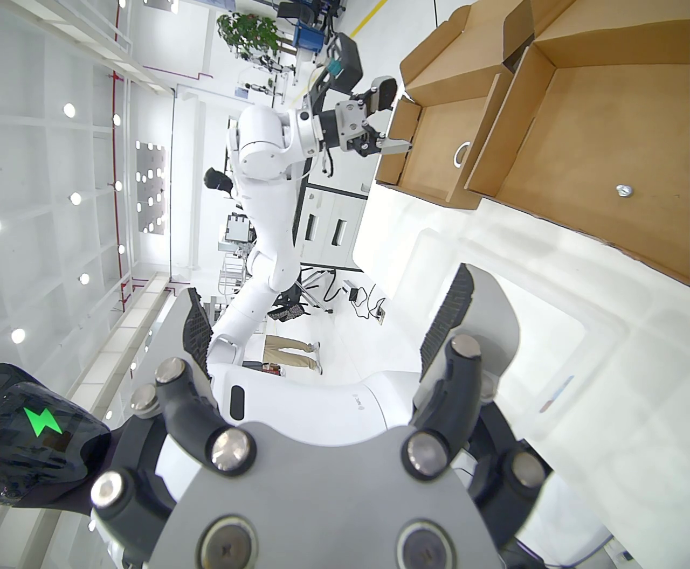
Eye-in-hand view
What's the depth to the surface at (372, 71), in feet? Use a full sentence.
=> The surface at (372, 71) lies at roughly 8ft from the camera.
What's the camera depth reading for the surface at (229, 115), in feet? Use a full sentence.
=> The surface at (229, 115) is at a depth of 16ft.
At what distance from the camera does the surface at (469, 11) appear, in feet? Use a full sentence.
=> The depth of the surface at (469, 11) is 2ft.
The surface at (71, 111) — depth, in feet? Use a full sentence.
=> The surface at (71, 111) lies at roughly 11ft from the camera.
